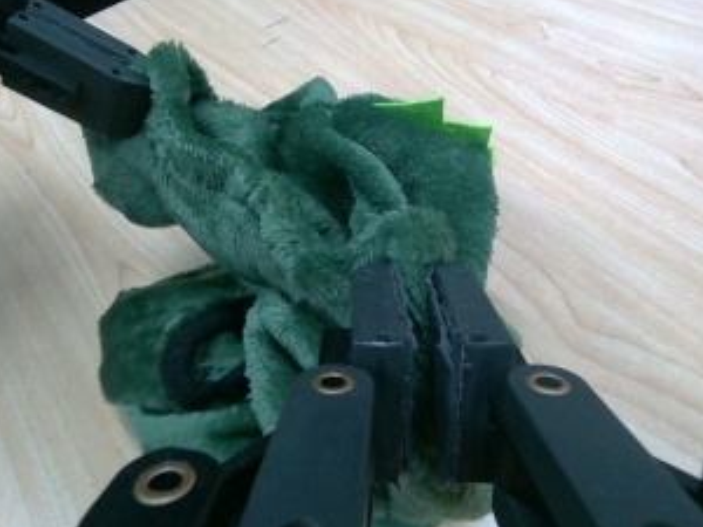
Question: how far away is the spot at (294, 69) from the camera in this shot
Use a full sentence.
Answer: In camera coordinates, the spot at (294, 69) has a depth of 34.0 centimetres.

Question: If you measured straight from the spot at (432, 26) to the spot at (591, 214) with a ruler, what would you get? Use a full sentence.
Answer: The estimated distance from the spot at (591, 214) to the spot at (432, 26) is 19.1 centimetres.

Question: How far off is the spot at (167, 387) from whoever took this picture? Use a full sentence.
Answer: In this image, the depth of the spot at (167, 387) is roughly 16.3 centimetres.

Question: Compute the depth of the spot at (113, 326) in camera coordinates. Use a full sentence.
Answer: The spot at (113, 326) has a depth from the camera of 19.2 centimetres.

